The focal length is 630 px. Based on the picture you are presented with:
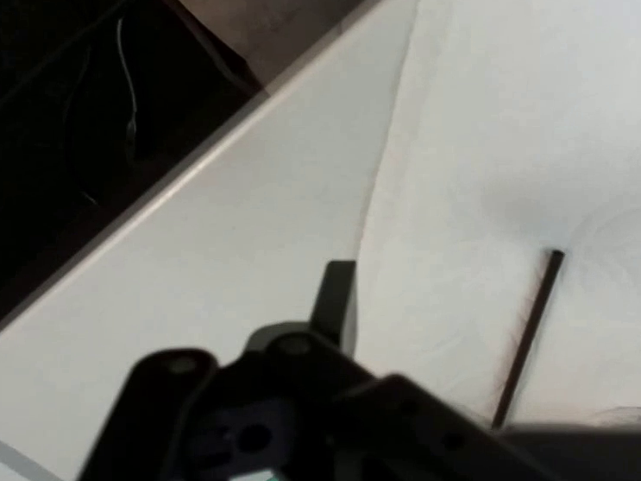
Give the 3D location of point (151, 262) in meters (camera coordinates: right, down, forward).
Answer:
(-0.055, 0.007, 0.218)

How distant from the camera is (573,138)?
0.173 meters

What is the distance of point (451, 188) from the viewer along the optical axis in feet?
0.614

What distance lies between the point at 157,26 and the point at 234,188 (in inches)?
37.11

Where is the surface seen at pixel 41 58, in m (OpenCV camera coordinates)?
(-0.445, -0.296, 1.086)

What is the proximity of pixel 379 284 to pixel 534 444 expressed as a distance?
124 mm

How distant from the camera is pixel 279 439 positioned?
0.119 meters

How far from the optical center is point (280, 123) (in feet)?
0.606

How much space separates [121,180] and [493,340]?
42.75 inches

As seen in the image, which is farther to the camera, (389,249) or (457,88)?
(389,249)

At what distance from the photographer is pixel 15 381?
254mm

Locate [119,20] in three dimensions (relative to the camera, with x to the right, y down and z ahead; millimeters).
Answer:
(-315, -350, 1047)

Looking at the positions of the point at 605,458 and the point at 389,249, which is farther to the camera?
the point at 389,249

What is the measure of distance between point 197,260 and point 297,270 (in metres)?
0.033

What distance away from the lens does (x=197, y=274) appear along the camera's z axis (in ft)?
0.714

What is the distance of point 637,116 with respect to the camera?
0.547ft

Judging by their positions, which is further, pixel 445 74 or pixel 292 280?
pixel 292 280

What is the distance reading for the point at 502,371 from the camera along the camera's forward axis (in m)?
0.222

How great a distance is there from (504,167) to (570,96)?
2.8cm

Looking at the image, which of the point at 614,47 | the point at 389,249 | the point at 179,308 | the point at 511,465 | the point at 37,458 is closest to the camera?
the point at 511,465

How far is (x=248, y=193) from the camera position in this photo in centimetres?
19.9

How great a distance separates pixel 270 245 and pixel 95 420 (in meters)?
0.111

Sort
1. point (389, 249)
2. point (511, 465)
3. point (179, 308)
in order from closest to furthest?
point (511, 465), point (389, 249), point (179, 308)
